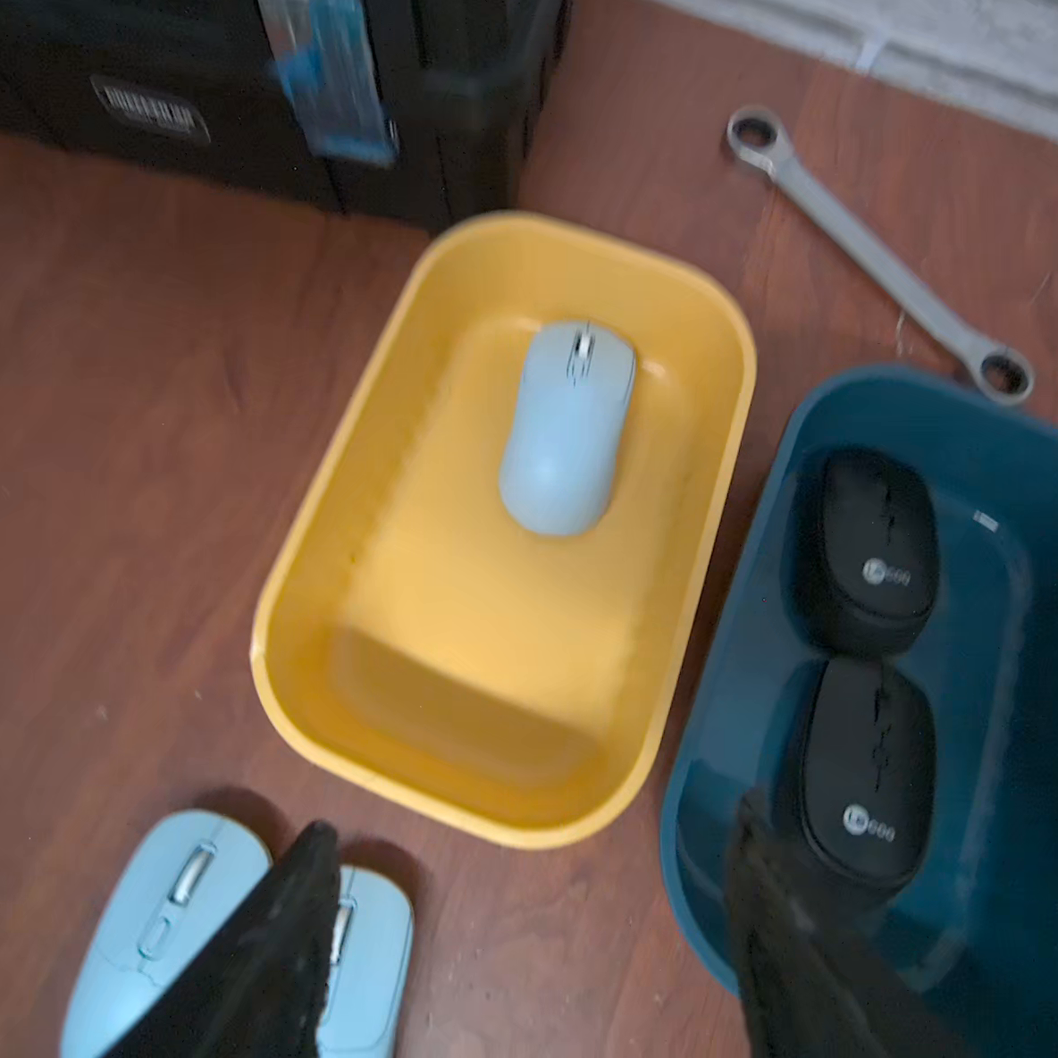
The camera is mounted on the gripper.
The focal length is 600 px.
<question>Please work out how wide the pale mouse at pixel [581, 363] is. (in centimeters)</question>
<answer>5.3</answer>
